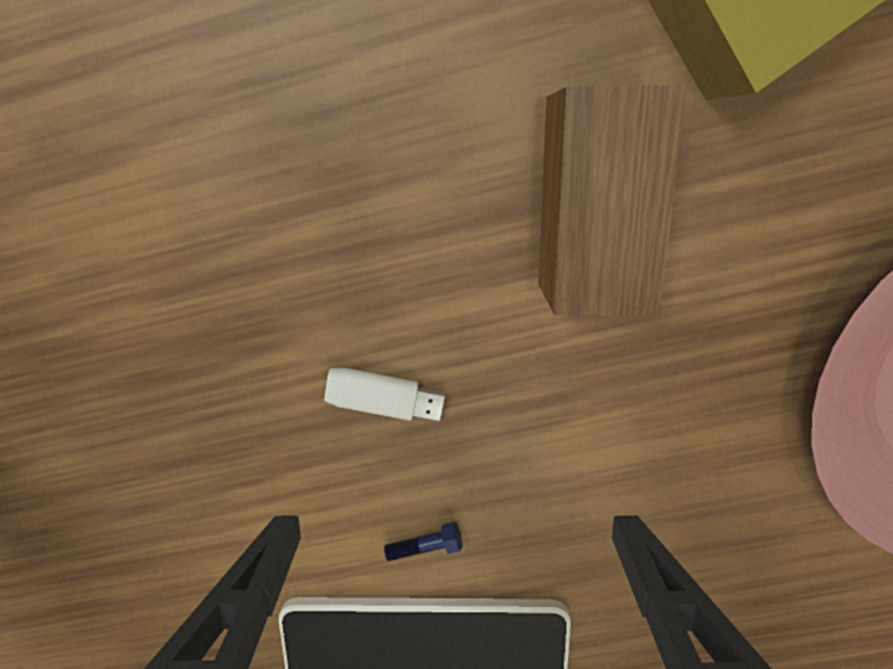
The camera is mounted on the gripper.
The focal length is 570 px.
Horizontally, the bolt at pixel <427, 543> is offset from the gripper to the left.
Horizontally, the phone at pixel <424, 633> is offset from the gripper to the left.
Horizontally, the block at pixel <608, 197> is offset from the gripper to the right.
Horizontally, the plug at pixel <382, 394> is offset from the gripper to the left.
